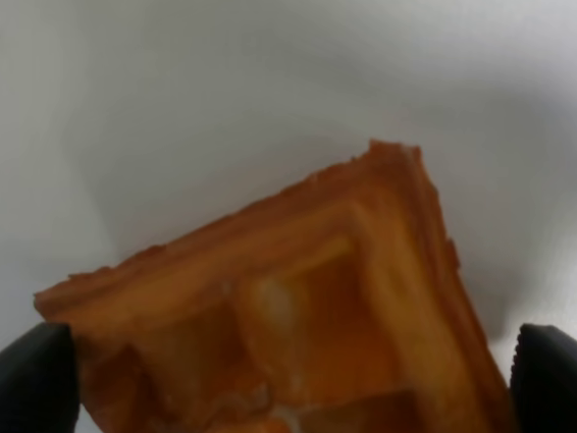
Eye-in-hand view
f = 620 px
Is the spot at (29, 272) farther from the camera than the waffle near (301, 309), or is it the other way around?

The spot at (29, 272), by depth.

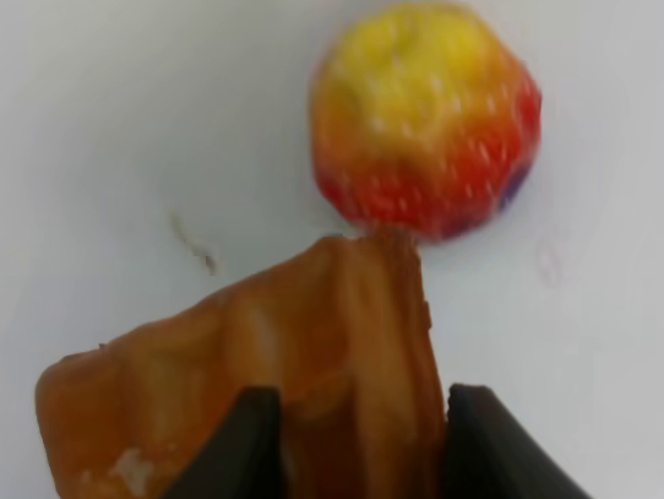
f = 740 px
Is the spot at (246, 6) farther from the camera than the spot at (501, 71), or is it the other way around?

The spot at (246, 6), by depth.

